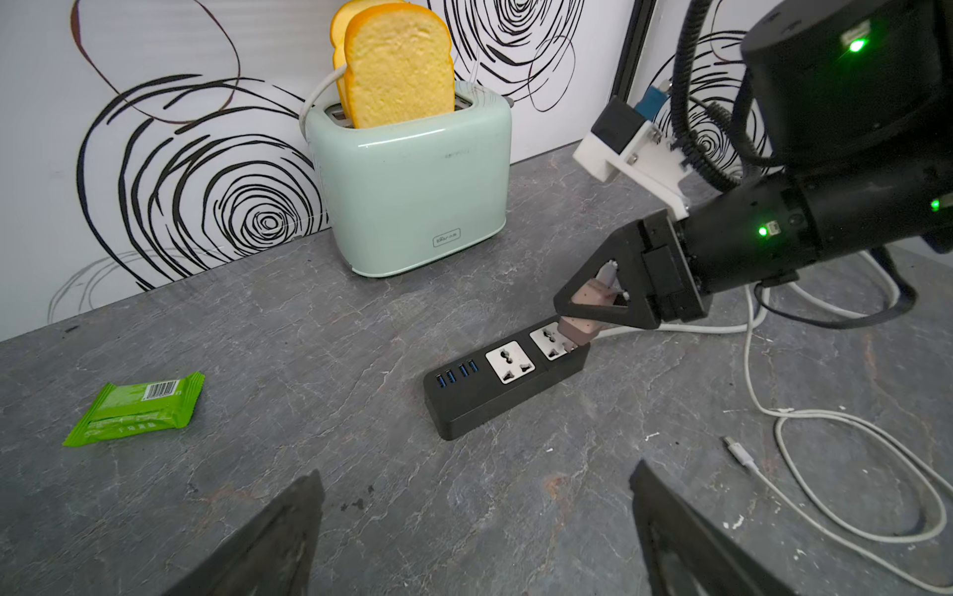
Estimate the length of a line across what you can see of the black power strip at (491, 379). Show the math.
True span: about 12.9 cm
Opposite edges: (429, 411), (557, 347)
Apparent span = sqrt((557 - 429)^2 + (411 - 347)^2) = 143 px
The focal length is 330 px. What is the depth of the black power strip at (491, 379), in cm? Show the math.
Depth = focal length * true span / apparent span = 330 * 12.9 / 143 = 29.8 cm
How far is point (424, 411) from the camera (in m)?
0.300
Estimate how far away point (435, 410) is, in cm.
26.9
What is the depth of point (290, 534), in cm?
7.9
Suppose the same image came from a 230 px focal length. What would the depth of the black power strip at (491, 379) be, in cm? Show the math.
Depth = focal length * true span / apparent span = 230 * 12.9 / 143 = 20.7 cm
